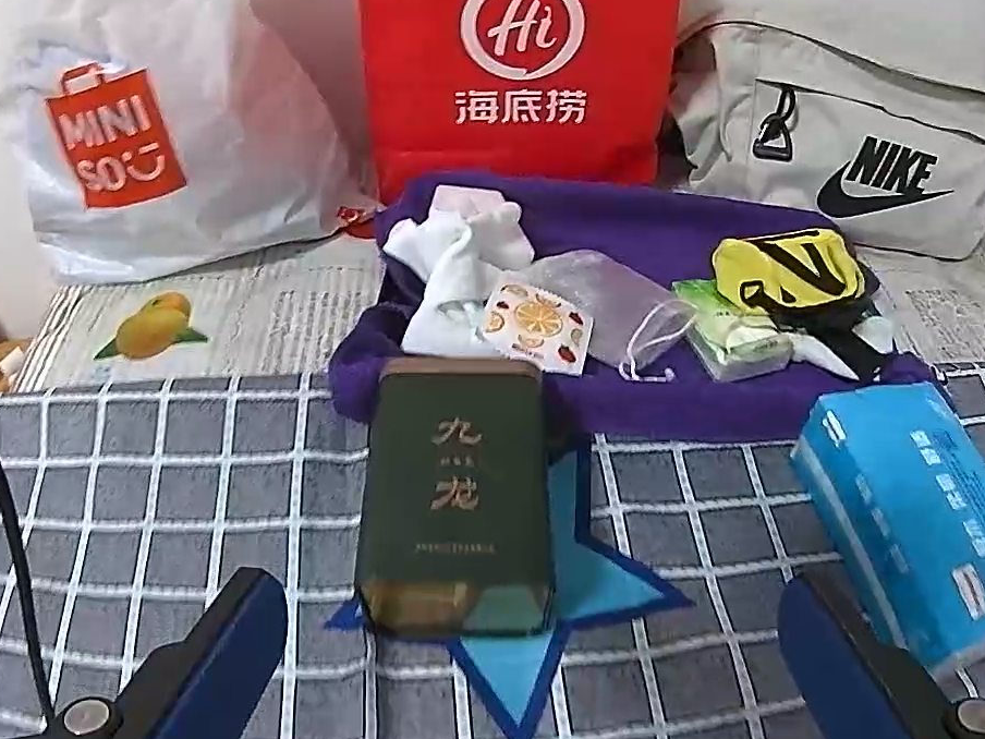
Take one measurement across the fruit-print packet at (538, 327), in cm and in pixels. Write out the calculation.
Real span ≈ 6.4 cm
Opposite edges: (485, 308), (587, 346)
Apparent span = √((587 - 485)² + (346 - 308)²) = 109 px
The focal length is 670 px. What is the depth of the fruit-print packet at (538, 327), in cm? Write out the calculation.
Distance from the camera = focal length × real span / apparent span = 670 × 6.4 / 109 = 39.3 cm
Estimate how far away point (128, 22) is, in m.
0.292
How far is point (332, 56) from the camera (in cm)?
52.0
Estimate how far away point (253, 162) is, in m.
0.396
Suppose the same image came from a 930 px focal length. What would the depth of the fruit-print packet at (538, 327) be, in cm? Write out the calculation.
Distance from the camera = focal length × real span / apparent span = 930 × 6.4 / 109 = 54.6 cm
